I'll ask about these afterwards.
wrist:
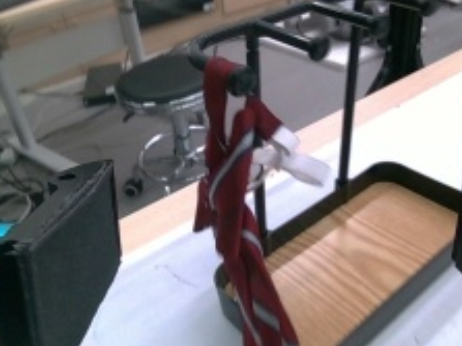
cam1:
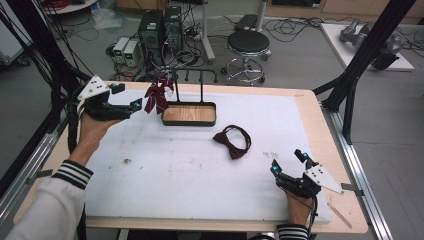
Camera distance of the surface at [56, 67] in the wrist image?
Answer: 1.80 m
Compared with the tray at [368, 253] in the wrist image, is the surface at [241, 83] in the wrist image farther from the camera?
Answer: no
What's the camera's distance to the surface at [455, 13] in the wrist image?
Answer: 2.86 m
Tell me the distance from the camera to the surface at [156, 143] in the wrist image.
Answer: 1.81 m
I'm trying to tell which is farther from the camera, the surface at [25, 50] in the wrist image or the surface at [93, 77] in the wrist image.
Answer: the surface at [93, 77] in the wrist image
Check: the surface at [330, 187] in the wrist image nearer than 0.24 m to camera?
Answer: no
